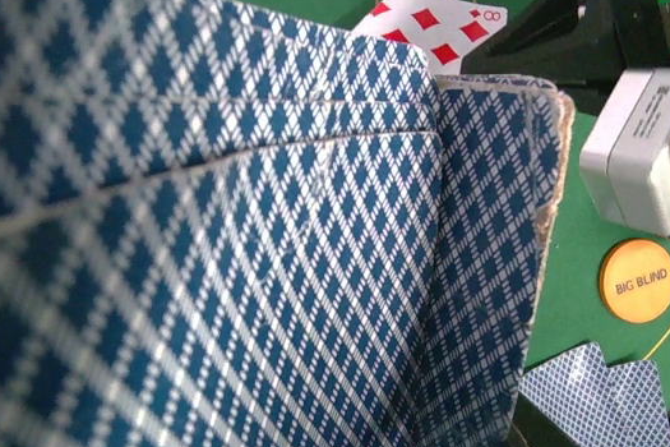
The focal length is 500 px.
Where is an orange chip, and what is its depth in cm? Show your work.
Location: (637, 276)
Edge pixels: (638, 239), (638, 322)
Size in pixels = 322 − 239 = 83 px
Actual size ≈ 4.9 cm
Distance = focal length × actual size ÷ size in pixels = 500 × 4.9 ÷ 83 = 29.5 cm
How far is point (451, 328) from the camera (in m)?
0.073
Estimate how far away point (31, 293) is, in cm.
3.5
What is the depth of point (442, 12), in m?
0.258
